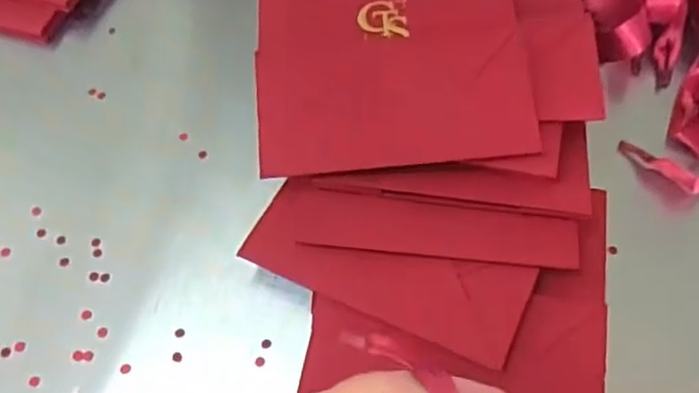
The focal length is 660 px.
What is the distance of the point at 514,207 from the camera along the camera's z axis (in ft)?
1.05

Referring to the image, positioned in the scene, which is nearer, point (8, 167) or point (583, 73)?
point (583, 73)

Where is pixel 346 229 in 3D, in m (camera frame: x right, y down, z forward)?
(-0.001, 0.017, 0.329)

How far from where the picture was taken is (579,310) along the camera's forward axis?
1.024ft

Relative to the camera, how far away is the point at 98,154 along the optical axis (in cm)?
39.5

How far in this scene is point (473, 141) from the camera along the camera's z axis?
334mm

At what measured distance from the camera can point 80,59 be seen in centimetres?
44.3

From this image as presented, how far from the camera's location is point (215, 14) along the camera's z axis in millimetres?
478

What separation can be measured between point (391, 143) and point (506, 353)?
120mm

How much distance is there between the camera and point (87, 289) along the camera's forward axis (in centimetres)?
35.1

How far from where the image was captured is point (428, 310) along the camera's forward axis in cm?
30.8

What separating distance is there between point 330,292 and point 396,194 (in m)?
0.06

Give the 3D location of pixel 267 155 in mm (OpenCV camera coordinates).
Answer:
(-40, -20, 337)

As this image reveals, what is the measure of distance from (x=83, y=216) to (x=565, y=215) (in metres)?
0.26

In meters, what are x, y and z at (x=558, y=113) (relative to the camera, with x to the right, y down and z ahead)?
(0.107, -0.042, 0.332)

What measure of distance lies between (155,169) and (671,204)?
0.29 m

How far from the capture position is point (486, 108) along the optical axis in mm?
338

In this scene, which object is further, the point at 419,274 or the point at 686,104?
the point at 686,104

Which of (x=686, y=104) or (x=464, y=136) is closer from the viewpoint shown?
(x=464, y=136)

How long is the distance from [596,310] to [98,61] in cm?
33.7

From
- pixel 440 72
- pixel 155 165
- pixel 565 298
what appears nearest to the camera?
pixel 565 298

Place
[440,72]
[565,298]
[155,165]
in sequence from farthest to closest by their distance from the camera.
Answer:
[155,165]
[440,72]
[565,298]

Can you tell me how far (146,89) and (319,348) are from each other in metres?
0.21
